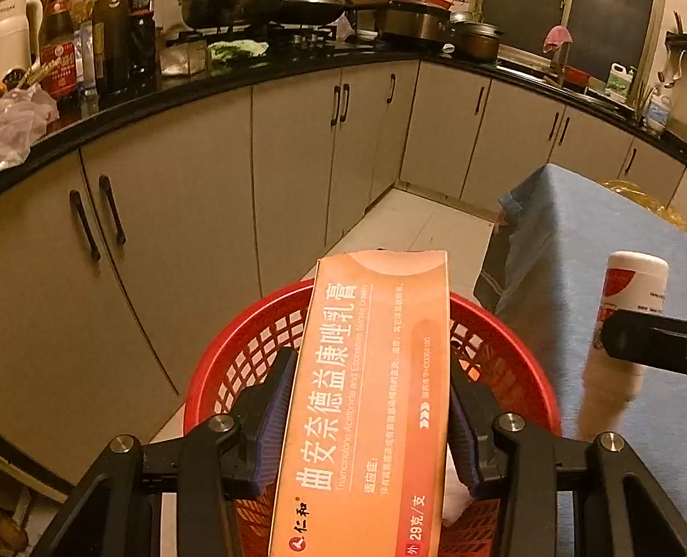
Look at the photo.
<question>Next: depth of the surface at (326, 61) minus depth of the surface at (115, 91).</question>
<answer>0.363 metres</answer>
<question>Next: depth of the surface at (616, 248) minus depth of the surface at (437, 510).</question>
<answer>0.255 metres</answer>
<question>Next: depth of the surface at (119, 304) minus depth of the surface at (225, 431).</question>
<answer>0.477 metres</answer>
